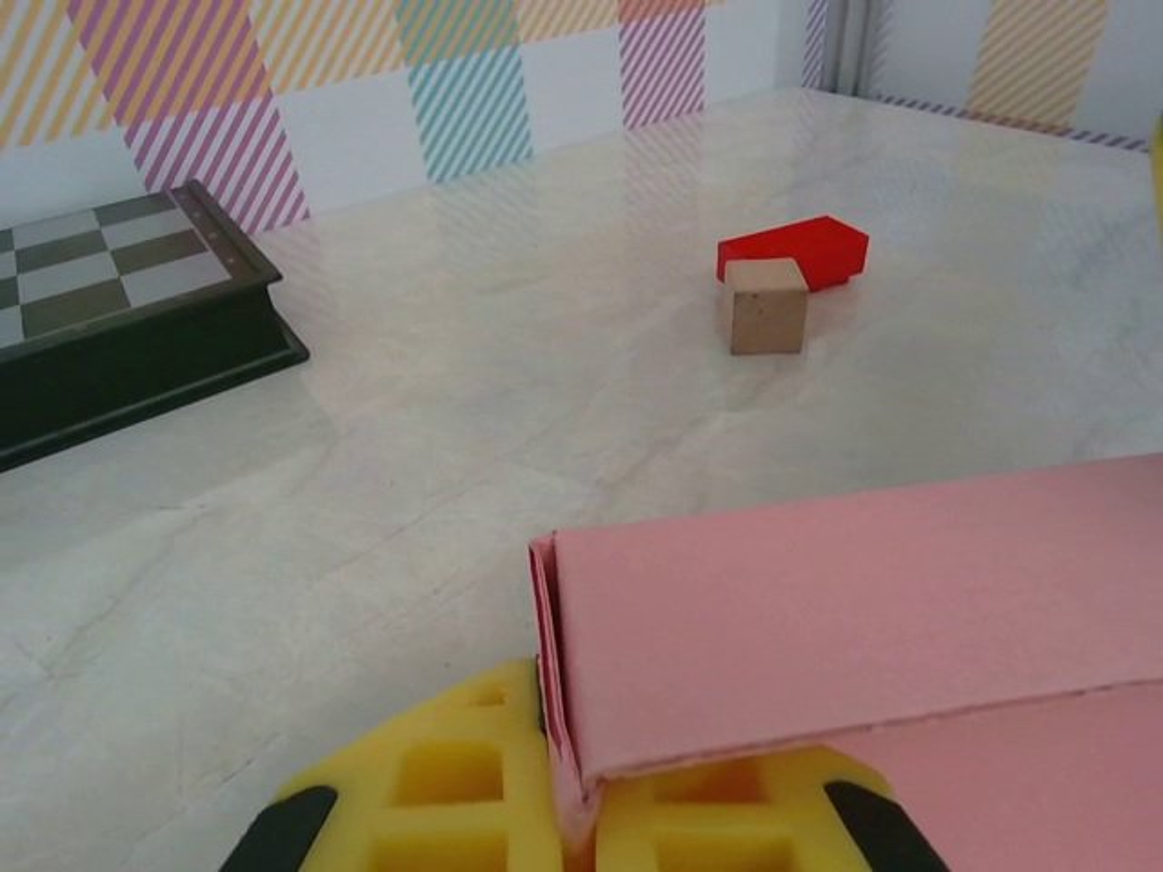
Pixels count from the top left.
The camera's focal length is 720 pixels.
Width of the tan block @ (765,291) please. (in cm) 3.3
Which is more close to camera, the red block @ (829,249) or the tan block @ (765,291)? tan block
